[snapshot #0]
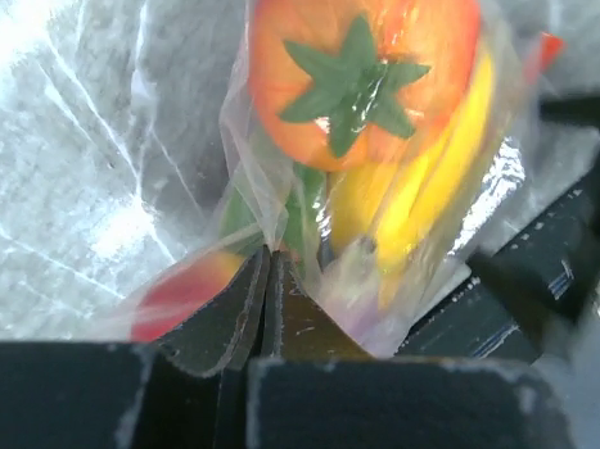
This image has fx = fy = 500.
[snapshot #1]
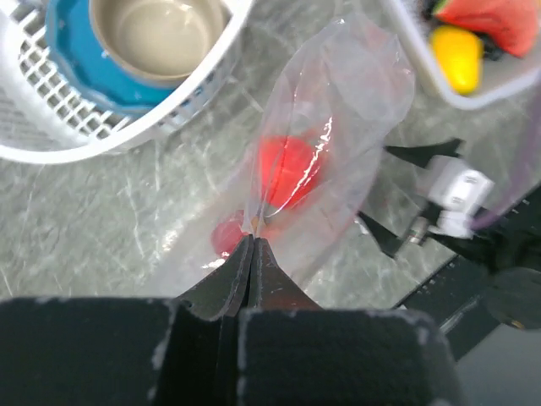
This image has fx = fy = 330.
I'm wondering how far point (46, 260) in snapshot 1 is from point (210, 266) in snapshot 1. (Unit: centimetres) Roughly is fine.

I'd say 25 cm.

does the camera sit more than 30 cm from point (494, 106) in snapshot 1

yes

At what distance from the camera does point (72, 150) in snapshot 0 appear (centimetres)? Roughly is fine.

Its depth is about 27 cm.

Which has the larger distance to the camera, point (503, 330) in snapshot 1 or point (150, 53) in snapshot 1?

The farther one is point (503, 330) in snapshot 1.

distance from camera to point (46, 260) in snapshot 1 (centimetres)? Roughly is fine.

About 50 cm from the camera.

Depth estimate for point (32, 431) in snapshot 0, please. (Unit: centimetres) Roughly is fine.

About 3 cm from the camera.

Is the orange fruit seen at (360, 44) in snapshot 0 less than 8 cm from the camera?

no

